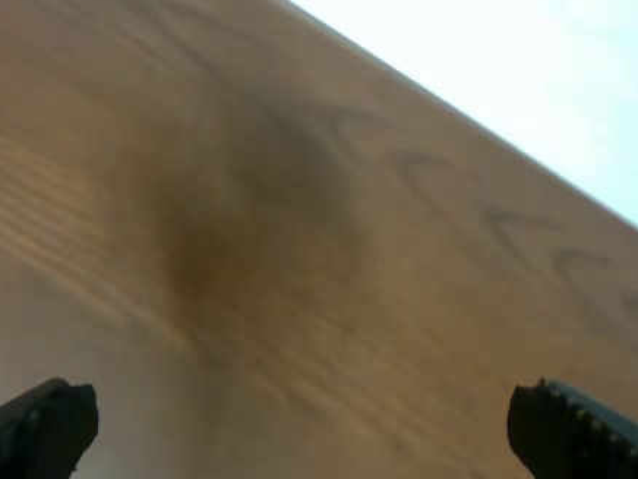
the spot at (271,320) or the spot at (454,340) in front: The spot at (271,320)
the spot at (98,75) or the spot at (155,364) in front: The spot at (155,364)
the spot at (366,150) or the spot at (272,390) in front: The spot at (272,390)
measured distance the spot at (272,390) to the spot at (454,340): 17 cm
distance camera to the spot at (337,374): 38 cm
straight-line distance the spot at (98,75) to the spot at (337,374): 31 cm
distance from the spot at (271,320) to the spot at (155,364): 9 cm
